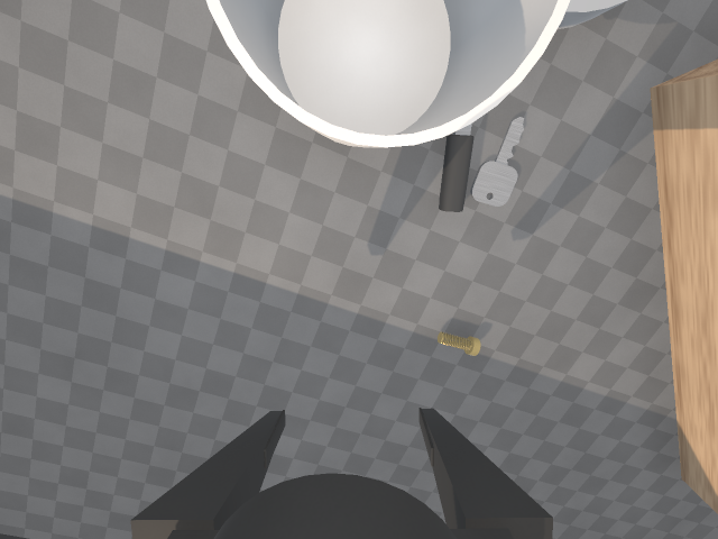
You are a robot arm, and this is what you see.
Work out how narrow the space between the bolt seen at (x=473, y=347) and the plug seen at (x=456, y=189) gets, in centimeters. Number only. 8.2
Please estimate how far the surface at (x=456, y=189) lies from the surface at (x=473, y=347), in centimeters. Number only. 10.5
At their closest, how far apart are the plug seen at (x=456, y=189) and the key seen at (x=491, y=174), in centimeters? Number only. 0.6
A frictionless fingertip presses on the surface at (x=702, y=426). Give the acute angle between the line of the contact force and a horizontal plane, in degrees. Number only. 0
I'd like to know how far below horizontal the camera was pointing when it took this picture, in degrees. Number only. 69
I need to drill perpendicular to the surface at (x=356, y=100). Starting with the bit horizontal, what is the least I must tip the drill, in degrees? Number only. 90
